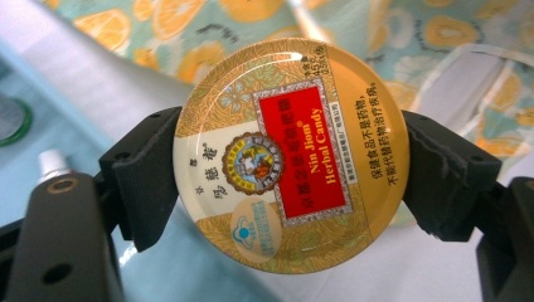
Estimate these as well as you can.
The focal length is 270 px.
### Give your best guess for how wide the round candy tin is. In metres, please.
Approximately 0.064 m.

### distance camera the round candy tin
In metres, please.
Approximately 0.074 m.

